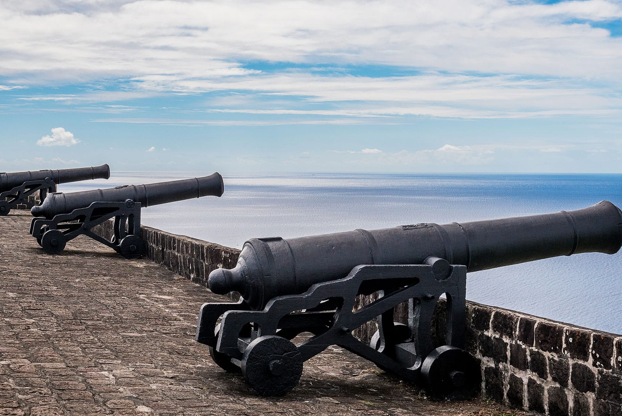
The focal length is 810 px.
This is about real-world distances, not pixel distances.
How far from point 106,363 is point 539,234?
3327mm

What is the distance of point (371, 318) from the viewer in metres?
5.34

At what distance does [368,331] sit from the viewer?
22.1ft

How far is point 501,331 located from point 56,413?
9.13 feet

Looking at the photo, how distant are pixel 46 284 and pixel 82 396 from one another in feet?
17.7

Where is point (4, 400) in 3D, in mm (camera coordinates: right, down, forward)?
(-1739, 1093, 4649)

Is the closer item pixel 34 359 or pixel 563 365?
pixel 563 365

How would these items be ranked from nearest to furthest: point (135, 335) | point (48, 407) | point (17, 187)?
point (48, 407) < point (135, 335) < point (17, 187)

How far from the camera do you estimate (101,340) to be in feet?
22.1

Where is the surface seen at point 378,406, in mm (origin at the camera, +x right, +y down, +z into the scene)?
(423, 1242, 5077)

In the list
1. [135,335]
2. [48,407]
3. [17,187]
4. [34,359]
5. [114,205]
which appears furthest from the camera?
[17,187]

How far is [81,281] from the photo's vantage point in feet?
34.3

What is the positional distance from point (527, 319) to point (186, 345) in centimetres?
302

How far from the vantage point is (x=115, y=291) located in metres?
9.74

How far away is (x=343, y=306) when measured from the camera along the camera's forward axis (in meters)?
5.26

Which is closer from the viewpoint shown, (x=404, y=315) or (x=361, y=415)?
(x=361, y=415)

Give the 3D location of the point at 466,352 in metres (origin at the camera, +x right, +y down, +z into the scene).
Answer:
(1.05, 0.97, 5.42)

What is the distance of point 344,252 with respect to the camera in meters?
5.39

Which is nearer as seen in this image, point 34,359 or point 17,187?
point 34,359

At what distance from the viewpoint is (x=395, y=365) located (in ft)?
18.1

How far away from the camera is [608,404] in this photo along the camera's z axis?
4.44m

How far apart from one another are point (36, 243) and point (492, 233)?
11298mm

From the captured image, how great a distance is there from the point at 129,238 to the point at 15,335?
22.9 feet
